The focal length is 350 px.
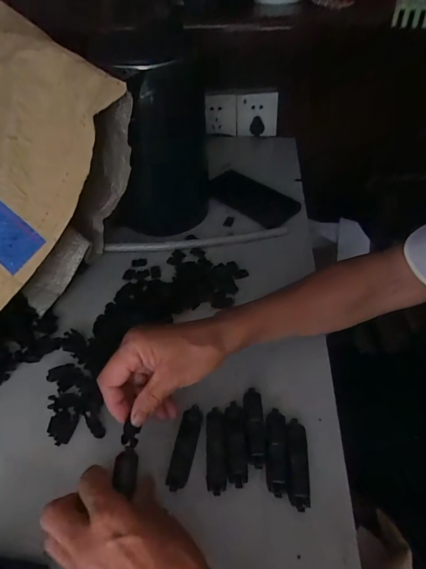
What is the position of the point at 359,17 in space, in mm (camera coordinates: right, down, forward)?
(271, -492, 649)

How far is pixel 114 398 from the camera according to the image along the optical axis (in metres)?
0.294

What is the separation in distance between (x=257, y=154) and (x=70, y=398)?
0.596m

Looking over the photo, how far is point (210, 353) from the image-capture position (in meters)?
0.294

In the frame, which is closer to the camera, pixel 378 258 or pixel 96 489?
pixel 96 489

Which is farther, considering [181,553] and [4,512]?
[4,512]

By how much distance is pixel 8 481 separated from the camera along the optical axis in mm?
315

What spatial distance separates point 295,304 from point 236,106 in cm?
55.4

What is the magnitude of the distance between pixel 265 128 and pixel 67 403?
66.6 centimetres

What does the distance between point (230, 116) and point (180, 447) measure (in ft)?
2.177

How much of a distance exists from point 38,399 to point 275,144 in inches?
25.45

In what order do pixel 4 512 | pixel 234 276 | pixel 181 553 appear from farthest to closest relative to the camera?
pixel 234 276 > pixel 4 512 > pixel 181 553

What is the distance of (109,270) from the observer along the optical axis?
49.7 centimetres

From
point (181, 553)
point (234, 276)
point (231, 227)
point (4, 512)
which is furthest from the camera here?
point (231, 227)

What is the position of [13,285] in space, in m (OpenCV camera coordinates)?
(-0.214, 0.001, 0.378)

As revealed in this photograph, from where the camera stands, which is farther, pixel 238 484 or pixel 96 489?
pixel 238 484

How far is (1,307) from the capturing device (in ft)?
1.220

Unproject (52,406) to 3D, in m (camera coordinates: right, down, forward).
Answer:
(-0.162, 0.124, 0.356)

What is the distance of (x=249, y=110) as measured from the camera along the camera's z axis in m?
0.739

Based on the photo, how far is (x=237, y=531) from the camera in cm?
28.8

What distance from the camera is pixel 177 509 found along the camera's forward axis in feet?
0.953

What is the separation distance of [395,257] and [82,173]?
34.3 centimetres

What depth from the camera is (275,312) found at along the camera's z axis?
33.4 cm
